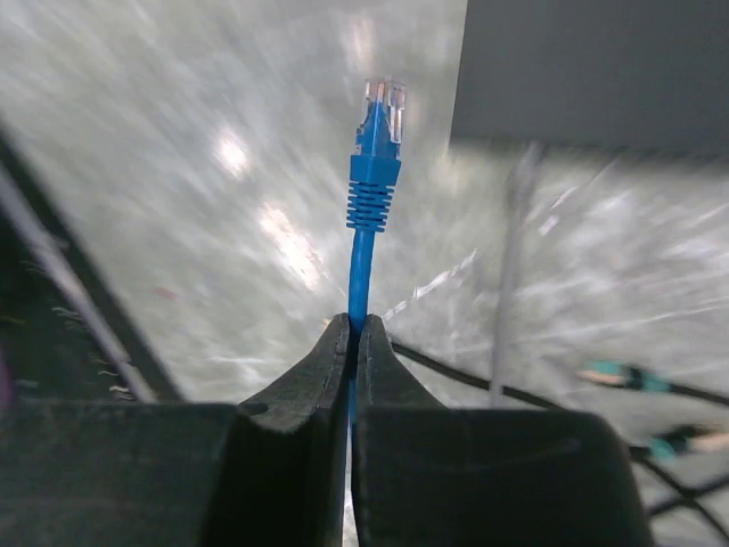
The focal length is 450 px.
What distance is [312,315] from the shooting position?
288 millimetres

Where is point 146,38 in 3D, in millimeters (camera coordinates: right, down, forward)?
(-150, -154, 293)

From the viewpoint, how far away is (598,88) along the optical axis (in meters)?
0.23

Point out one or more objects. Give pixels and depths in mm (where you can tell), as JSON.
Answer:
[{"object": "grey cable", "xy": [513, 252]}, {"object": "black box", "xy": [594, 70], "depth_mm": 235}, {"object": "plug", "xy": [382, 111], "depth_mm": 123}, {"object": "blue cable", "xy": [360, 268]}]

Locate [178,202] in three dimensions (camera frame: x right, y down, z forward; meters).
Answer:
(-0.129, -0.046, 0.296)

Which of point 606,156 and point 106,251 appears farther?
point 106,251

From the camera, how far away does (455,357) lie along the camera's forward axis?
27.8 cm

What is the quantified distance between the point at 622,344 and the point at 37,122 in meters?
0.41

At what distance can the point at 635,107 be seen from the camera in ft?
0.77

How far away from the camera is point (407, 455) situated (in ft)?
0.10

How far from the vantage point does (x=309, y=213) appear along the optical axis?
28.5cm

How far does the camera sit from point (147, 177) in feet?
0.98

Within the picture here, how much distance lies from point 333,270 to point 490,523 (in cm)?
25.9

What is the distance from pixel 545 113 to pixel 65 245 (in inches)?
12.70

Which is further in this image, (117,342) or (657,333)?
(117,342)

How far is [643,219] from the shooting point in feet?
0.85

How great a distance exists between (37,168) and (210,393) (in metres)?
0.20

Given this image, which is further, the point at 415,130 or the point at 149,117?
the point at 149,117
